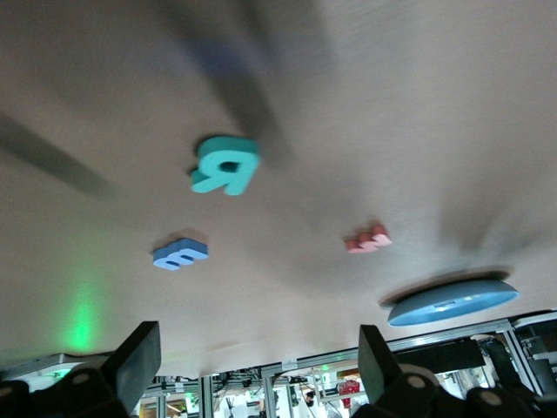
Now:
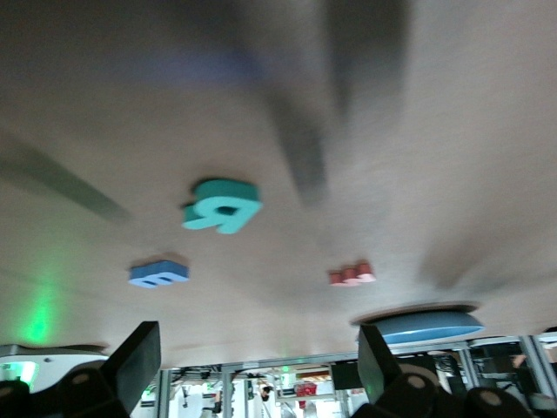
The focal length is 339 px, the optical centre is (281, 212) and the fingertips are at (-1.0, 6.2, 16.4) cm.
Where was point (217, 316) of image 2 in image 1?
[244, 303]
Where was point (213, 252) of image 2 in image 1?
[227, 222]
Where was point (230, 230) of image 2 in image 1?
[237, 190]
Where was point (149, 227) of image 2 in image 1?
[162, 199]
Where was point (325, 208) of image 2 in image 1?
[326, 160]
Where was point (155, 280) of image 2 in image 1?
[177, 260]
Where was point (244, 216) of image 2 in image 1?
[247, 171]
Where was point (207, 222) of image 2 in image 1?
[214, 182]
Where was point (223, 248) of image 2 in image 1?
[235, 215]
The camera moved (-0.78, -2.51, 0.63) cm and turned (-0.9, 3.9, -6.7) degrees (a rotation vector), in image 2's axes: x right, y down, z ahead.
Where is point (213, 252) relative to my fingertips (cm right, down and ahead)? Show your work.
Match in image 1: (227, 222)
Lens distortion: small
Corrected for the turn = (227, 222) rotated by (0.9, -3.9, 6.7) degrees = (203, 209)
Shift in y = 209 - 252 = -43 px
Pixels from centre = 209 - 212 = -3 px
Depth = (focal length * move down - pixels from centre * move ahead) / shift = (339 * (-2.51) - (-3) * 0.63) / (-43) = (-850.89 - (-1.89)) / (-43) = -849 / (-43) = 19.7 cm
Right of the camera = (x - centre x) * depth / focal length = (213 - 281) * 19.7 / 339 = -4.0 cm
Down from the camera = (y - centre y) * depth / focal length = (252 - 212) * 19.7 / 339 = 2.3 cm
From the fingertips = (right, down, depth) - fingertips = (-4.0, 2.3, 19.7) - (-1.0, 6.2, 16.4) = (-3.0, -3.9, 3.3) cm
Between the fingers? no
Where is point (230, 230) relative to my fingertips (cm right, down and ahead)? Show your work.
Match in image 1: (237, 190)
Lens distortion: small
Corrected for the turn = (237, 190) rotated by (0.9, -3.9, 6.7) degrees = (217, 178)
Shift in y = 178 - 230 = -52 px
Pixels from centre = 178 - 212 = -34 px
Depth = (focal length * move down - pixels from centre * move ahead) / shift = (339 * (-2.51) - (-34) * 0.63) / (-52) = (-850.89 - (-21.42)) / (-52) = -829.47 / (-52) = 16.0 cm
Right of the camera = (x - centre x) * depth / focal length = (230 - 281) * 16.0 / 339 = -2.4 cm
Down from the camera = (y - centre y) * depth / focal length = (230 - 212) * 16.0 / 339 = 0.8 cm
From the fingertips = (right, down, depth) - fingertips = (-2.4, 0.8, 16.0) - (-1.0, 6.2, 16.4) = (-1.4, -5.4, -0.4) cm
Between the fingers? no
